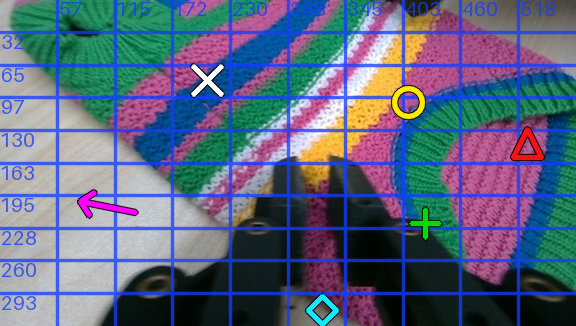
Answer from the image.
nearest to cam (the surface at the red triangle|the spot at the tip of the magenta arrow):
The spot at the tip of the magenta arrow.
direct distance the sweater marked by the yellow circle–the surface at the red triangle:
6.2 cm.
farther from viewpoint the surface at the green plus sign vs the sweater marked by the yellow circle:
The sweater marked by the yellow circle.
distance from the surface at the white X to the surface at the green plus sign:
10.4 cm.
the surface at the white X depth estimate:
12.5 cm.
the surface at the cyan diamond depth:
10.6 cm.
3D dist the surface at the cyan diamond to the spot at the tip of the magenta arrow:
9.9 cm.
